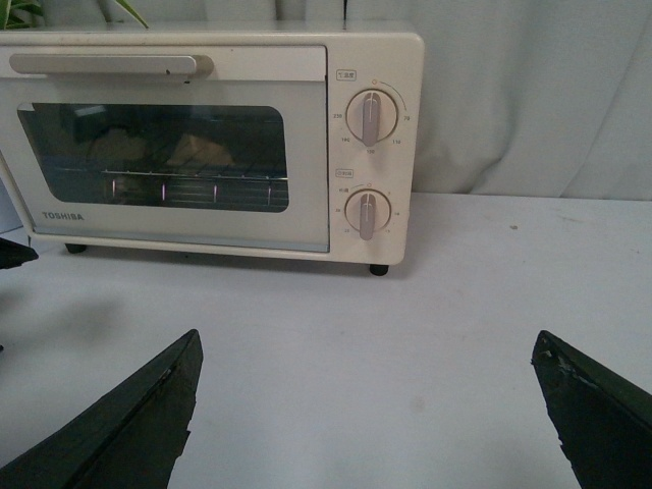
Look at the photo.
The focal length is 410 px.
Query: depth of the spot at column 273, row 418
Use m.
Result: 0.254 m.
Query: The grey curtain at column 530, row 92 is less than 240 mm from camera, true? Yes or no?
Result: No.
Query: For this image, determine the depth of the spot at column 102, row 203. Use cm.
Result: 36.4 cm.
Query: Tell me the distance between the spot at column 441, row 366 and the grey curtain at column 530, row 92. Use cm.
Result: 34.1 cm.
